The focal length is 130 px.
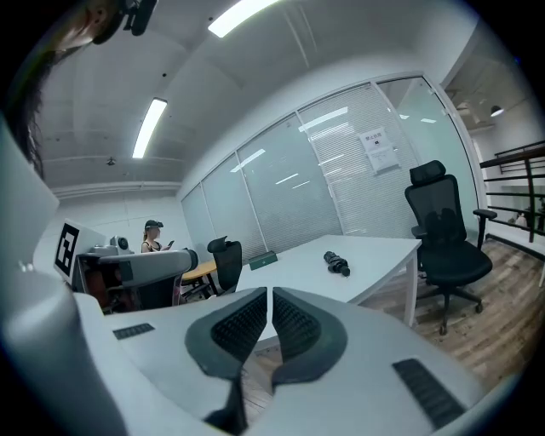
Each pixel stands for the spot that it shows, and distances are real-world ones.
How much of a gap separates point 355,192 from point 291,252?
94.7 cm

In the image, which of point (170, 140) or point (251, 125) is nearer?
point (251, 125)

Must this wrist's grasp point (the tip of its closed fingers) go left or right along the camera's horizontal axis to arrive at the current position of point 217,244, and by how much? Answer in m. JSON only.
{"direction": "left", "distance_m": 0.578}

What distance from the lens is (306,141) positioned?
4.562 ft

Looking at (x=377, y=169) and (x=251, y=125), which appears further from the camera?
(x=251, y=125)

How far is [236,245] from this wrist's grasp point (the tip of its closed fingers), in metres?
1.26

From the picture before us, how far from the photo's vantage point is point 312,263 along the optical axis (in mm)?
773

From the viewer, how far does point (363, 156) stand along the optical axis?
1142 millimetres

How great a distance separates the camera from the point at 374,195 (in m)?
1.16

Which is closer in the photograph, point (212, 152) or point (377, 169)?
point (377, 169)

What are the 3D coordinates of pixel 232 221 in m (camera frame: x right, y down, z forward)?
(-0.656, 0.021, 2.063)

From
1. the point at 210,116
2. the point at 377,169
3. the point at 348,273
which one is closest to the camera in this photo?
the point at 348,273

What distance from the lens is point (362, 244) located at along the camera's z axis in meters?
0.76

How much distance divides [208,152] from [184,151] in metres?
0.98

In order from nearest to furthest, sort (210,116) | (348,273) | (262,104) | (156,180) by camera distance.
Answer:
(348,273) → (262,104) → (210,116) → (156,180)

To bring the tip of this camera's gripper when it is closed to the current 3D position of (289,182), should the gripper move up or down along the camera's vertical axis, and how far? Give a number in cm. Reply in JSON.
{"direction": "up", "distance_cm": 52.7}

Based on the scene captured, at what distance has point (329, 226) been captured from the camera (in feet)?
4.68

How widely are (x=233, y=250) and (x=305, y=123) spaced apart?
172.8 centimetres

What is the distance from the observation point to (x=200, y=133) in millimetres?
2155

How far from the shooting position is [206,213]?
2.34 meters

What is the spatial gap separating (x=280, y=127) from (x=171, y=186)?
2572mm

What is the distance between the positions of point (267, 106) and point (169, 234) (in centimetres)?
313.0

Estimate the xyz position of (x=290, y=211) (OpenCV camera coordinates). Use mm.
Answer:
(229, -113, 1615)

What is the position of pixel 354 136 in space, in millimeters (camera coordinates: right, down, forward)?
(909, -933, 1138)

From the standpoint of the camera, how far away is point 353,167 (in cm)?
121.1

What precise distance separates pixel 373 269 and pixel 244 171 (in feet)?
6.16

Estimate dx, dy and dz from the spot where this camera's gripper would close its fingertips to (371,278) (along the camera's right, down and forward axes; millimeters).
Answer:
(384, 170, 289)
